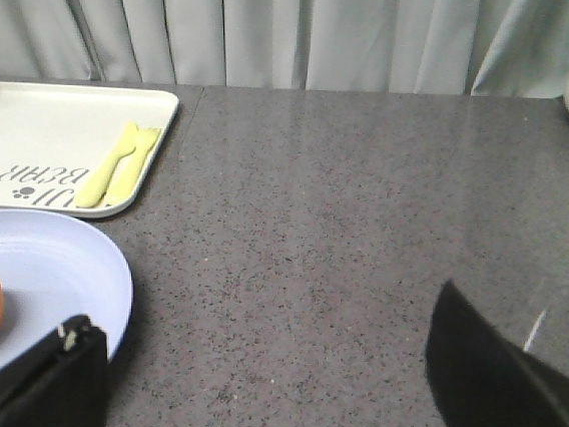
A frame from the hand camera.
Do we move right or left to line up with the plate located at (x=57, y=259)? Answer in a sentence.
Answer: Horizontally, the plate located at (x=57, y=259) is offset from the gripper to the left.
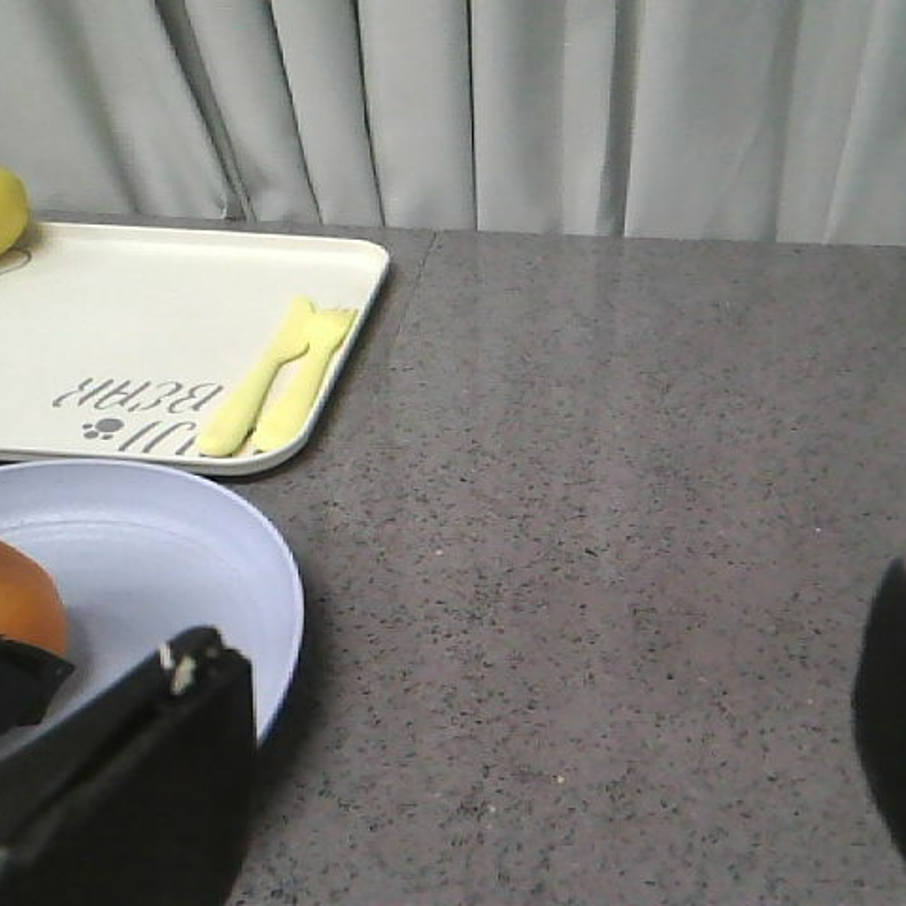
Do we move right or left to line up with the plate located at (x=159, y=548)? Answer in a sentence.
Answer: Horizontally, the plate located at (x=159, y=548) is offset from the gripper to the left.
